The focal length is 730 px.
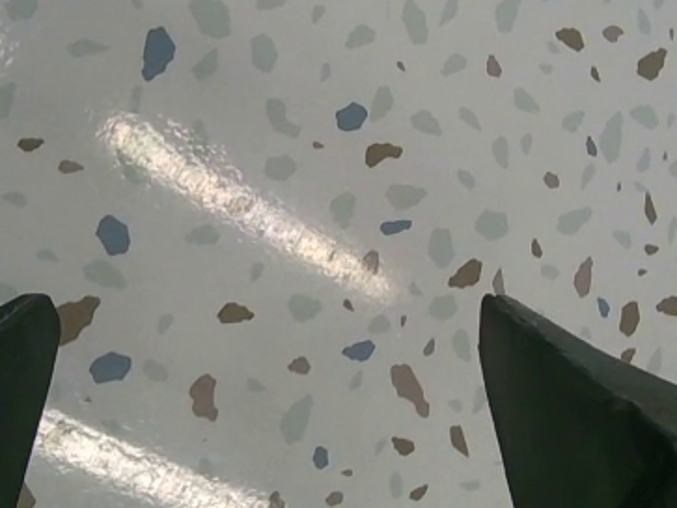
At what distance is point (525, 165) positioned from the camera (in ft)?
1.188

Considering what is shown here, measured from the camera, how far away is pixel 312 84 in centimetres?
30.8

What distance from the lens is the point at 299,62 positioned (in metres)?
0.305

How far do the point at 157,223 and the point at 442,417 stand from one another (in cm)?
16.4

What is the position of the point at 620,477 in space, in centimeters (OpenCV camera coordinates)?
(3.3, 2.6, 8.8)

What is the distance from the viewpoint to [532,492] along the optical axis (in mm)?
120

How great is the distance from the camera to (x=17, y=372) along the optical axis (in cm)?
12.6

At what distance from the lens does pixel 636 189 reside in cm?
39.7

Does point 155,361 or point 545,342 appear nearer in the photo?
point 545,342

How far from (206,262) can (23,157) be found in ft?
0.266

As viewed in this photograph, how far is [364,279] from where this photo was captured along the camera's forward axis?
32.8 cm

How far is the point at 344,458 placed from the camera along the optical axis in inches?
13.04

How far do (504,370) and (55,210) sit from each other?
0.638 ft

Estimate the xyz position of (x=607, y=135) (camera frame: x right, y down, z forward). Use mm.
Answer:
(141, -63, 384)

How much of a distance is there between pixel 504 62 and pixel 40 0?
0.700 ft

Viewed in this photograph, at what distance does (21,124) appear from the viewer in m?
0.259

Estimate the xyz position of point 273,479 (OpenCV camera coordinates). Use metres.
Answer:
(-0.028, 0.095, 0.317)

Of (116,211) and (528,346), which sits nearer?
(528,346)

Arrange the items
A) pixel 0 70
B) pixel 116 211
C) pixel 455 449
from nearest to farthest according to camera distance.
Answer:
1. pixel 0 70
2. pixel 116 211
3. pixel 455 449

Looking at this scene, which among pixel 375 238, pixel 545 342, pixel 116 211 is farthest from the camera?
pixel 375 238

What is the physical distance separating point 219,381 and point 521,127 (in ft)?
0.620

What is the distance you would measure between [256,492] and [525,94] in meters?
0.224
